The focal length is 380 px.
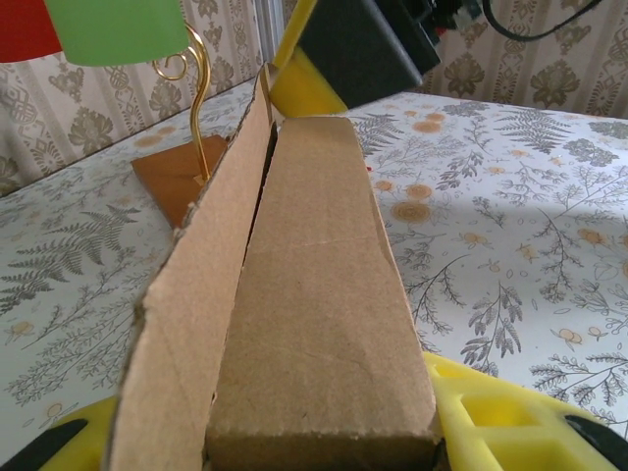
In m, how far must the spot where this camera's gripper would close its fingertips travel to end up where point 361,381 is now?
0.031

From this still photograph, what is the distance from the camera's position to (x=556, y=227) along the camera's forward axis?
35.6cm

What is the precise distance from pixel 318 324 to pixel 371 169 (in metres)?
0.404

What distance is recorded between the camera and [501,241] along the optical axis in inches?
13.55

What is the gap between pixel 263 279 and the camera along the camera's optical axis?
0.086 m

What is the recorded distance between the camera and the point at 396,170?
457mm

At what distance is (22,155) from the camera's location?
0.480 m

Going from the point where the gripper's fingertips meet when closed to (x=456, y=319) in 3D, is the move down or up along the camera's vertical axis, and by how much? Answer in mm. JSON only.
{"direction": "down", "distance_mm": 27}

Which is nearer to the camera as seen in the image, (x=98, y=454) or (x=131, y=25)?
(x=98, y=454)

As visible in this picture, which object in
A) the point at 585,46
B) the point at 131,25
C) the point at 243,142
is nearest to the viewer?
the point at 243,142

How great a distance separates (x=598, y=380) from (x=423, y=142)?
0.349 meters

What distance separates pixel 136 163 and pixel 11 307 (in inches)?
8.58

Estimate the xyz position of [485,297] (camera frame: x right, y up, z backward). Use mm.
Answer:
(130, -48, -294)

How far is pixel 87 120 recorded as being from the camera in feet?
1.765

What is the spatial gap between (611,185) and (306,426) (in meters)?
0.477

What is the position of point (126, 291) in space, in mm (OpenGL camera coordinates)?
(-162, -47, -321)

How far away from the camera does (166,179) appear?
0.434 meters

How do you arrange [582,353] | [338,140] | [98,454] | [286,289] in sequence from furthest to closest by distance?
[582,353]
[338,140]
[286,289]
[98,454]

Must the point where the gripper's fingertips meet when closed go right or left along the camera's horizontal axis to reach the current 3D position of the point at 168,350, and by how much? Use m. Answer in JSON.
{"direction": "left", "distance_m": 0.022}

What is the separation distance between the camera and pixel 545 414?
6.3 cm

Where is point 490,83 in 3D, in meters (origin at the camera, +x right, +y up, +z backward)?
(0.292, 0.258, -0.642)

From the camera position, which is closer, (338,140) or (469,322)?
(338,140)

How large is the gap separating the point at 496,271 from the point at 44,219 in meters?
0.461

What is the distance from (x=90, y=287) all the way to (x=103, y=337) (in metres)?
0.064

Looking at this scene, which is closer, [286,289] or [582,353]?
[286,289]

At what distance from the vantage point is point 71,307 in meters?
0.310

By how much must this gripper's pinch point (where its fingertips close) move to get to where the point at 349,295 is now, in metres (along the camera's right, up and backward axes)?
(0.005, 0.021, 0.011)
